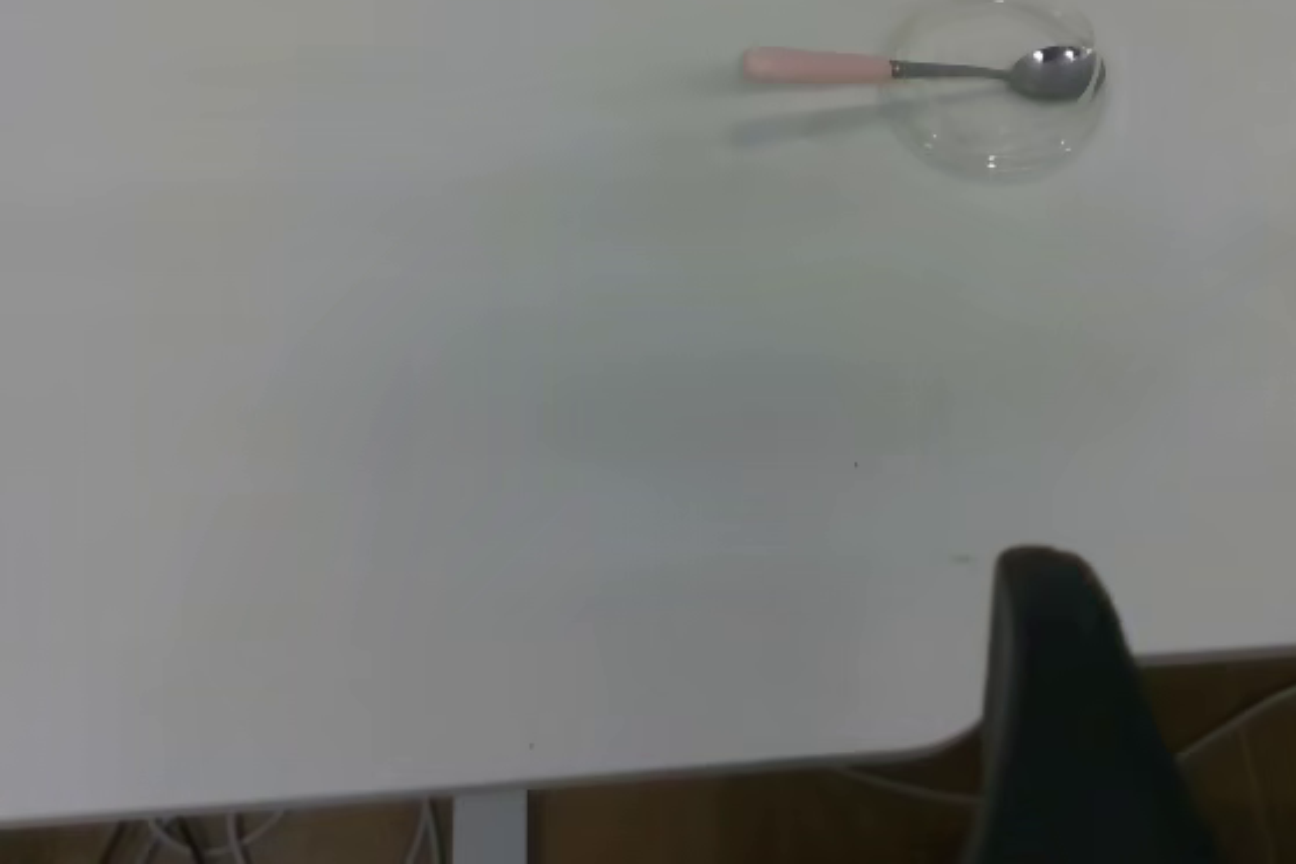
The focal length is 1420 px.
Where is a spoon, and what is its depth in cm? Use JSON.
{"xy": [1060, 73], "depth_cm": 56.0}
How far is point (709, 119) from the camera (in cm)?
55.8
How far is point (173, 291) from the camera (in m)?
0.527
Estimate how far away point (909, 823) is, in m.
1.140
